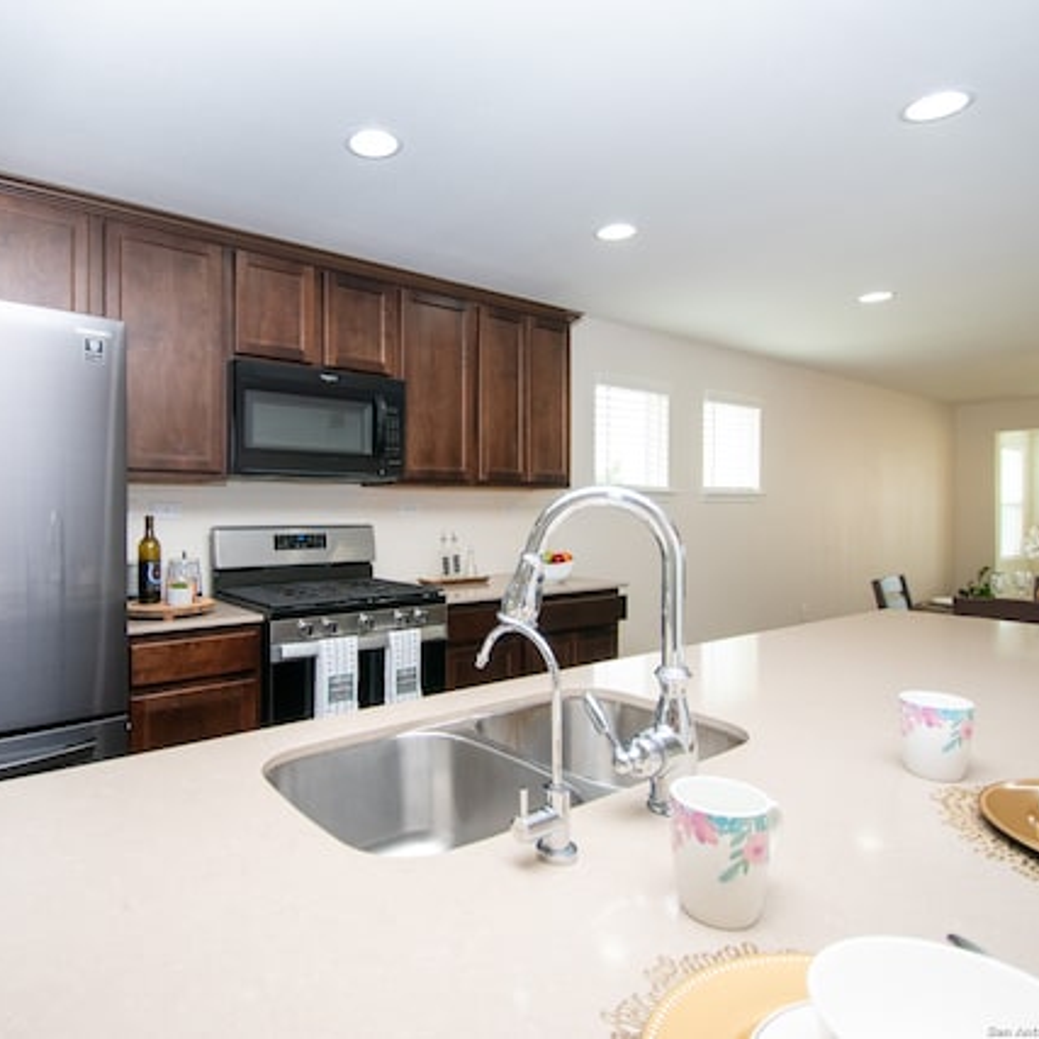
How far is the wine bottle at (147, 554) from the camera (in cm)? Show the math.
Edge pixels: (149, 514), (149, 604)
True size ≈ 36.1 cm
Size in pixels = 604 − 514 = 90 px
Focal length ≈ 700 px
Depth = focal length × true size / size in pixels = 700 × 36.1 / 90 = 280.8 cm
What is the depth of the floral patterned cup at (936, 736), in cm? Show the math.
Edge pixels: (936, 691), (936, 781)
True size ≈ 13.2 cm
Size in pixels = 781 − 691 = 90 px
Depth = focal length × true size / size in pixels = 700 × 13.2 / 90 = 102.7 cm
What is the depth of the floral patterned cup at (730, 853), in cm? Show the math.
Edge pixels: (724, 776), (724, 930)
True size ≈ 14.4 cm
Size in pixels = 930 − 776 = 154 px
Depth = focal length × true size / size in pixels = 700 × 14.4 / 154 = 65.5 cm
